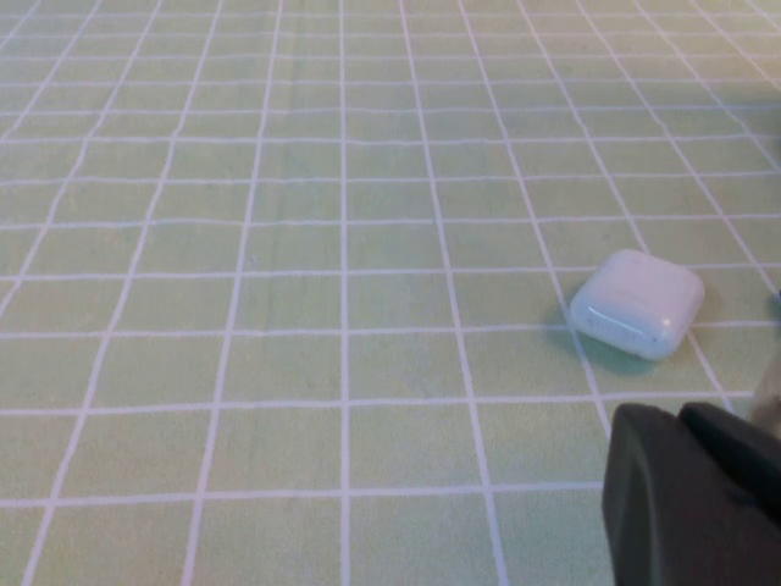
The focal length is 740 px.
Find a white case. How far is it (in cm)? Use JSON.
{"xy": [636, 304], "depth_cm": 29.3}
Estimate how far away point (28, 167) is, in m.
0.40
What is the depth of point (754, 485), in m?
0.09
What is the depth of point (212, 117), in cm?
44.3
